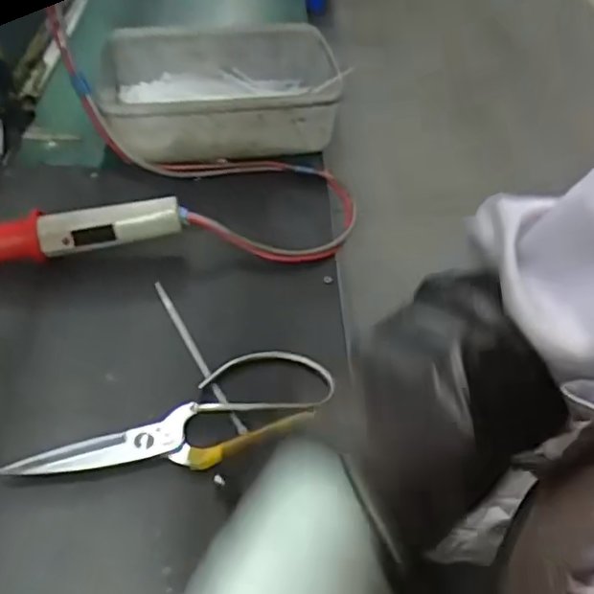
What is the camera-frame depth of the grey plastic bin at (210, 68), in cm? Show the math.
Edges: (97, 95), (342, 89)
Physical span parallel to the image plane ≈ 24.3 cm
Apparent span = sqrt((342 - 97)^2 + (95 - 89)^2) = 245 px
Focal length ≈ 590 px
Depth = focal length * physical span / apparent span = 590 * 24.3 / 245 = 58.5 cm
